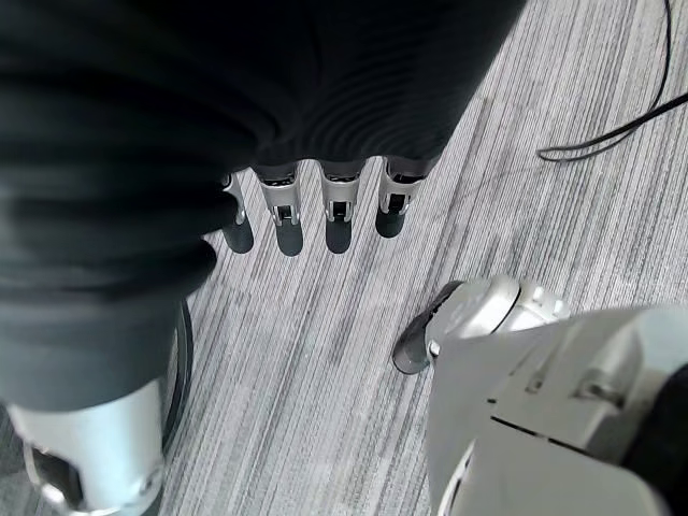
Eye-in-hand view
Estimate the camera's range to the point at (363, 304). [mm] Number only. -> 601
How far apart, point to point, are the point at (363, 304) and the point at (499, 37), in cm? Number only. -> 54.7
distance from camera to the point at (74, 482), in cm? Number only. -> 8.1
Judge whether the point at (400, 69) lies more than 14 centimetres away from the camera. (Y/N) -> N
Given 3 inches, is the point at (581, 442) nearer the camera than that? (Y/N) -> N
